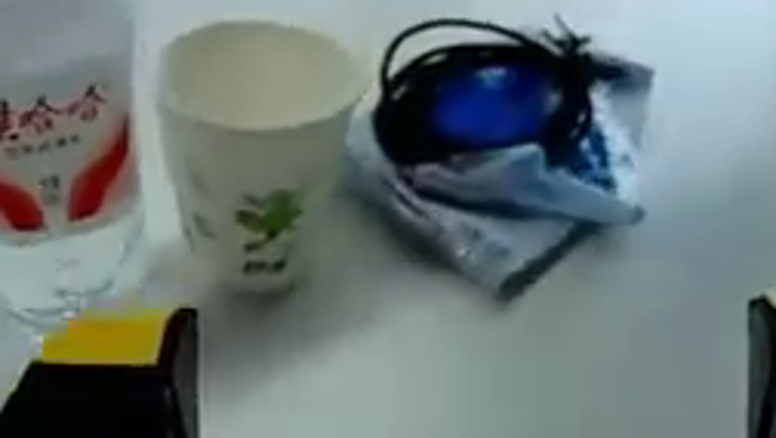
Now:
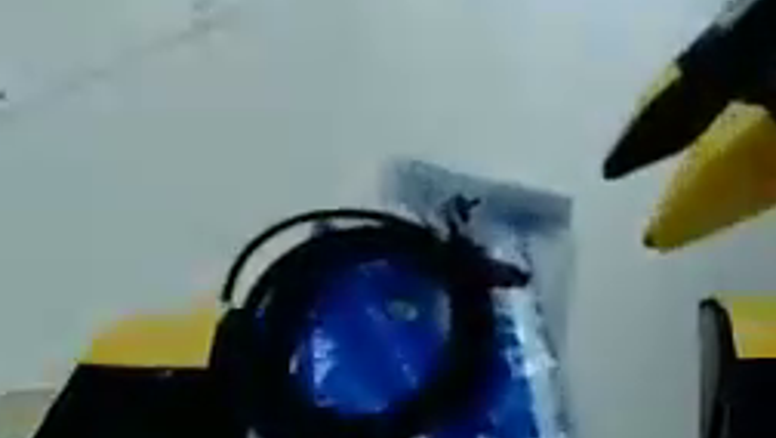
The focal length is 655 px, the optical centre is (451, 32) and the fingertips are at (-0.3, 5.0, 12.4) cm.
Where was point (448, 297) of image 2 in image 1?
[553, 85]
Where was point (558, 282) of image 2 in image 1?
[640, 122]
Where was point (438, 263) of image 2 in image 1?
[549, 67]
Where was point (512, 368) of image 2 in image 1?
[599, 140]
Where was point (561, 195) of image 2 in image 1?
[647, 68]
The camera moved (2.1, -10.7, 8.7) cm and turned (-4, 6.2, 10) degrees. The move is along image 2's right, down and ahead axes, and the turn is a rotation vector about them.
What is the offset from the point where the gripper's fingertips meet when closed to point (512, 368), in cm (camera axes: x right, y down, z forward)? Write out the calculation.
Same point in image 1: (599, 140)
Lens distortion: too large to triangulate
Depth ≈ 23.3 cm
Right of the camera ≈ 2.4 cm
Down from the camera ≈ 13.2 cm
Offset = (right, down, depth) - fingertips = (2.4, 13.2, 23.3) - (-0.3, 5.0, 12.4) = (2.7, 8.2, 10.9) cm
If I closed now, would that point be between the fingertips? no
